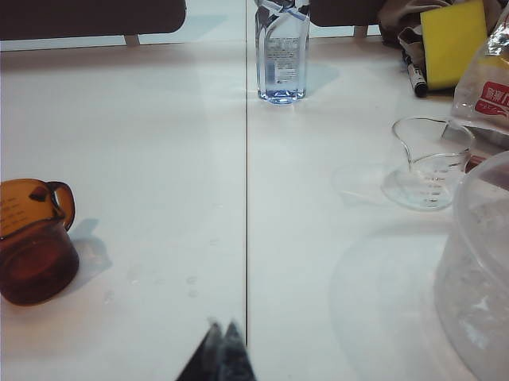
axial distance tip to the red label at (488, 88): 27.9 cm
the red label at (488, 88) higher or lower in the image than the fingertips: higher
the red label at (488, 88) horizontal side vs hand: right
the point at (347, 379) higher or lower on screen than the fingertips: lower
